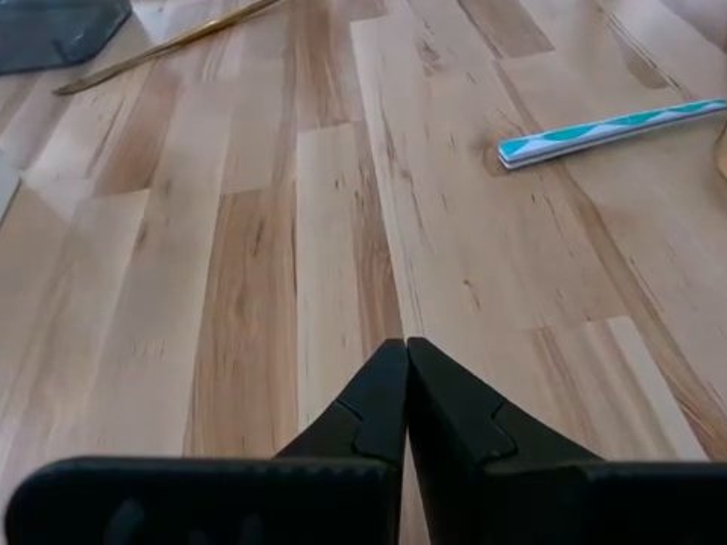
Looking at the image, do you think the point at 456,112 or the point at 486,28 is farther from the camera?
the point at 486,28

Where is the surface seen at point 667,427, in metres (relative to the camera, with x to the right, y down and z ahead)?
(0.097, 0.050, 0.155)

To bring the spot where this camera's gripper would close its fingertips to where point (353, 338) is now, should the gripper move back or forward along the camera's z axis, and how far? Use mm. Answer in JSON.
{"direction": "forward", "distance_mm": 85}

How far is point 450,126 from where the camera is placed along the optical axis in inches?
10.92

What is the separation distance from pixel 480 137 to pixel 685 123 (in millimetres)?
102

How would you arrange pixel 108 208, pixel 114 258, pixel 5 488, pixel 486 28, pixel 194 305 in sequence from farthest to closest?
pixel 486 28, pixel 108 208, pixel 114 258, pixel 194 305, pixel 5 488

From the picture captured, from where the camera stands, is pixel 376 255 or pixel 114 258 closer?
pixel 376 255

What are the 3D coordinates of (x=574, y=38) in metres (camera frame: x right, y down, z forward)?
(0.139, -0.154, 0.321)

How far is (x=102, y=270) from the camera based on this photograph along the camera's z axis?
9.56 inches

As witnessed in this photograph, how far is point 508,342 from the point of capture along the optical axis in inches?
7.22

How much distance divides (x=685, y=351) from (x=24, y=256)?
30.8 centimetres

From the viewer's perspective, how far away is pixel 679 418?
0.156 m

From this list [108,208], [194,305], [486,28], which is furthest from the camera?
[486,28]

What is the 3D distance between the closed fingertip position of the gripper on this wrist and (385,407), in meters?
0.039

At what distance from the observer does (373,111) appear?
0.299 m

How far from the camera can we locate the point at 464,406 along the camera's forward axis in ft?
0.238

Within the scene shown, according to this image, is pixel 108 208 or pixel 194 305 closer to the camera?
pixel 194 305

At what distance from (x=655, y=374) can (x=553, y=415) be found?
0.128 feet

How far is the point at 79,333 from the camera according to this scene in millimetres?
218

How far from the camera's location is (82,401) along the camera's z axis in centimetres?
19.4

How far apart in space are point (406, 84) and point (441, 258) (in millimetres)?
151

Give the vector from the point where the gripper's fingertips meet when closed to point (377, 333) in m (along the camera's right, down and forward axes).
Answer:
(-0.005, 0.004, 0.085)

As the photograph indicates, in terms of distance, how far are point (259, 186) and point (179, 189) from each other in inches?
1.91

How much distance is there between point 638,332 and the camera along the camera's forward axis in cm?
17.8

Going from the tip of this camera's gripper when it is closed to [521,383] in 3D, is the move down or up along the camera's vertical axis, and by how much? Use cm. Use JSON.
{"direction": "down", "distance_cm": 1.9}

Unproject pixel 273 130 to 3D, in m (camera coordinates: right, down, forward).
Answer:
(-0.055, -0.087, 0.301)

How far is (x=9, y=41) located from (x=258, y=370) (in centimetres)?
39.0
